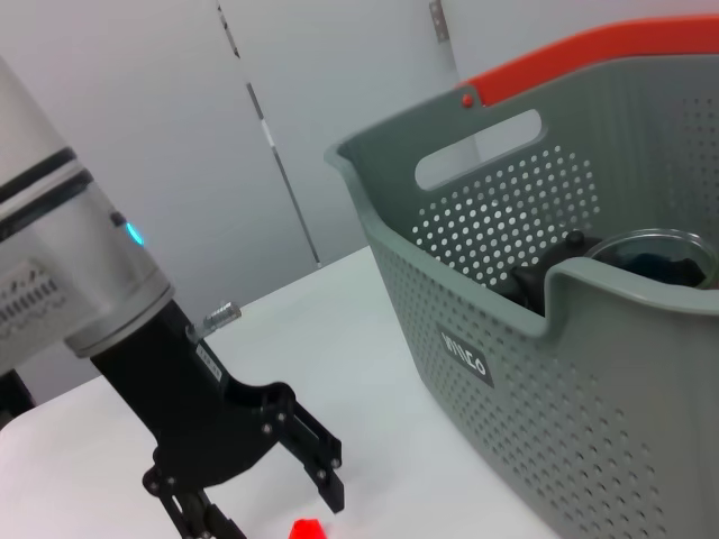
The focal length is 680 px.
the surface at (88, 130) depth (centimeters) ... 78.4
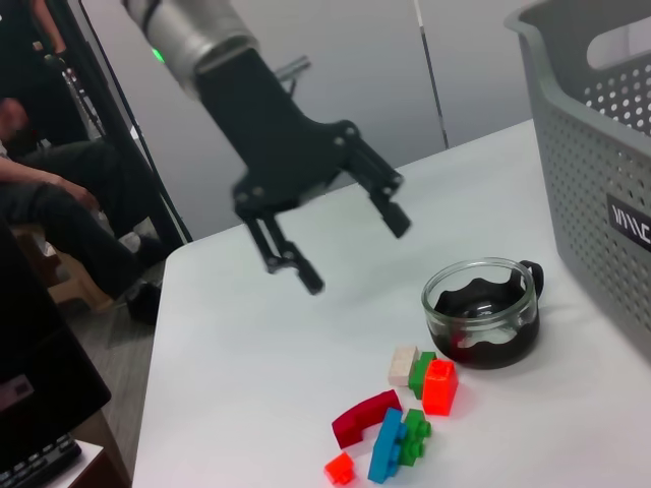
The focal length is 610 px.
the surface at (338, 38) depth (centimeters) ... 80.5
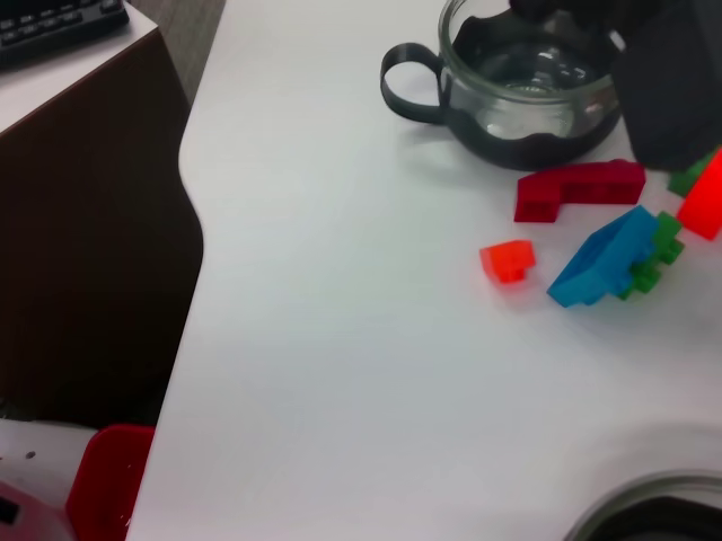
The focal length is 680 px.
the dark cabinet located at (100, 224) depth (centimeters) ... 71.4
